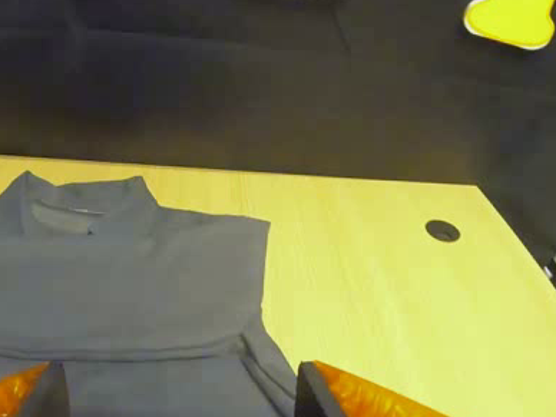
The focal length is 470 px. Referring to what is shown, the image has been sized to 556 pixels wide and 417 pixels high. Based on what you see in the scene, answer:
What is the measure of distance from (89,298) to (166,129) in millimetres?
296

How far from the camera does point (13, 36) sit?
0.44 metres

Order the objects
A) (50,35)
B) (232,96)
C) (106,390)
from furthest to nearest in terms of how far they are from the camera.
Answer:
(232,96), (50,35), (106,390)

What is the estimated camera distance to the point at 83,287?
0.43 meters

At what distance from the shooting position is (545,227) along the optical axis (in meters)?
0.79

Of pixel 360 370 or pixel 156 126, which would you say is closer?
pixel 360 370

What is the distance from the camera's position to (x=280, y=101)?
1.930 ft

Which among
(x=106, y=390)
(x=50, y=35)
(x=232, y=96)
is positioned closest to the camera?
(x=106, y=390)

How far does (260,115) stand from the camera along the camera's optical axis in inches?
23.85

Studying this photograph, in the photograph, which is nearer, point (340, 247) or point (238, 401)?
point (238, 401)

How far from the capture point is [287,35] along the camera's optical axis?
50.5 centimetres

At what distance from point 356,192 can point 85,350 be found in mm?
477

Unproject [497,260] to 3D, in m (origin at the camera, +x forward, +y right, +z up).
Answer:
(0.601, 0.317, -0.086)

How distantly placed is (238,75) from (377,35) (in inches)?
7.22

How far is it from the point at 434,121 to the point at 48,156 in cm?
58.7

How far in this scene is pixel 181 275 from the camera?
1.564ft

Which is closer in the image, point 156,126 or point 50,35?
point 50,35

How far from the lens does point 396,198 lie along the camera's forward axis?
70.9cm

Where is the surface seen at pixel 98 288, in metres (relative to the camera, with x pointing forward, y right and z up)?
(0.436, -0.179, -0.096)

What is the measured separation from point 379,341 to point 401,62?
38.2cm

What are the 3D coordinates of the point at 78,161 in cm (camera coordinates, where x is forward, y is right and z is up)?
(64.6, -30.1, 8.0)

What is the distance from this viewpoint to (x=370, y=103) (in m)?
0.61

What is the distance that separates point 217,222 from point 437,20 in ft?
1.30
